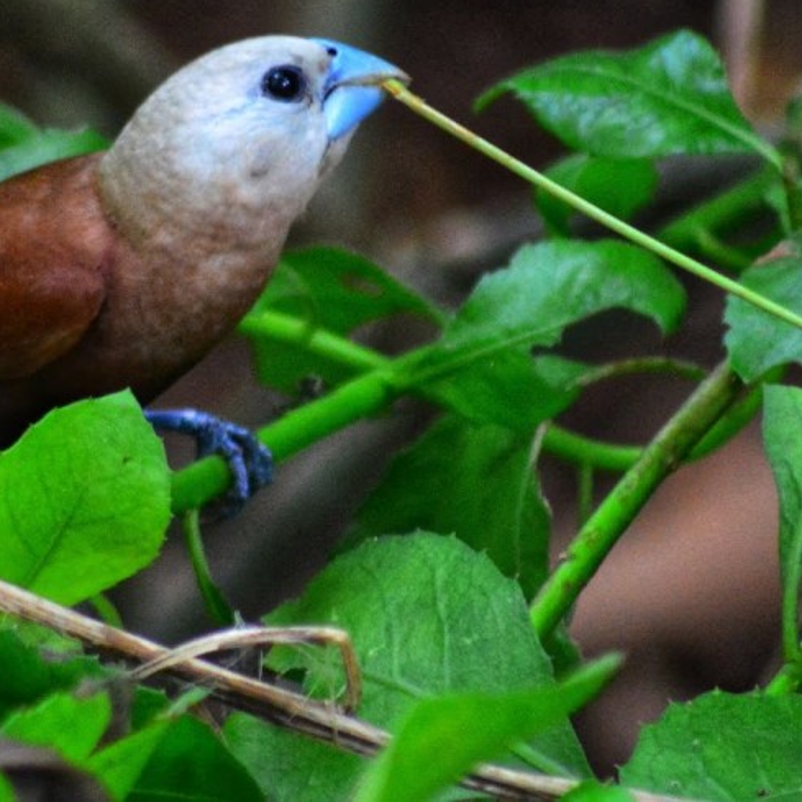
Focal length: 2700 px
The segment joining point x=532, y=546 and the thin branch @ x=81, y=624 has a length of 8 centimeters.
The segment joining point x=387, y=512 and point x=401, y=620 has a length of 5 centimeters.
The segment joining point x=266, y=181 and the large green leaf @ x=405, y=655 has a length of 11 centimeters.
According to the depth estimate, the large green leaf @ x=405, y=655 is 31 centimeters from the camera.
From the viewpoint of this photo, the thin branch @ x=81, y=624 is 29 centimeters away.
